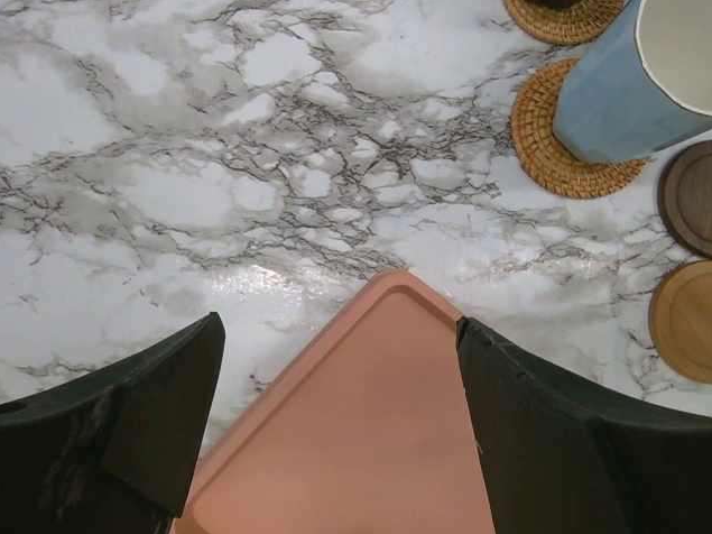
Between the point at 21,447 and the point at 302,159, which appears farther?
the point at 302,159

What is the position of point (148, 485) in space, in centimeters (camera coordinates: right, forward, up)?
(-4.6, 9.7, -4.9)

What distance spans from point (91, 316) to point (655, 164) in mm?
432

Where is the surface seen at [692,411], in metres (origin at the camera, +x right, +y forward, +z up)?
(0.245, 0.314, -0.105)

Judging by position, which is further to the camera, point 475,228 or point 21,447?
point 475,228

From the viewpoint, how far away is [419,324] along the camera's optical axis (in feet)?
0.98

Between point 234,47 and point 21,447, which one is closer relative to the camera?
point 21,447

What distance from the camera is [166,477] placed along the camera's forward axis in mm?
105

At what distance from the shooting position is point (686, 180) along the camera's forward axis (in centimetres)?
32.4

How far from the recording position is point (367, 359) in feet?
0.98

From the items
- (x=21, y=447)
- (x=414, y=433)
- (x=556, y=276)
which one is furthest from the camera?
(x=556, y=276)

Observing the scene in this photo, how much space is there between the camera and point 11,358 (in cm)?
30.8

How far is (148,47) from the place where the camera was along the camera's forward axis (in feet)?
1.08

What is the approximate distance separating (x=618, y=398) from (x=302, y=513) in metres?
0.26

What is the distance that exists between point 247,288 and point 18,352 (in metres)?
0.17

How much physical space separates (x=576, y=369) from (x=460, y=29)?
27.0 cm

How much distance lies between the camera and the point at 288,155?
0.33 metres

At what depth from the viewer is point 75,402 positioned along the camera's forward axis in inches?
3.08

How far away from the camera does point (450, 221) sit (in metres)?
0.32

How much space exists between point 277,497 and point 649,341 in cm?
28.7

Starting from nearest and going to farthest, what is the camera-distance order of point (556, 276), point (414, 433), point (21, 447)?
point (21, 447)
point (414, 433)
point (556, 276)

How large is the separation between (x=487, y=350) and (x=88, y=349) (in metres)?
0.30

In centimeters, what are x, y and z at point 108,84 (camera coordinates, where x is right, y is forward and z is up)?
(-18.5, 32.7, 13.6)
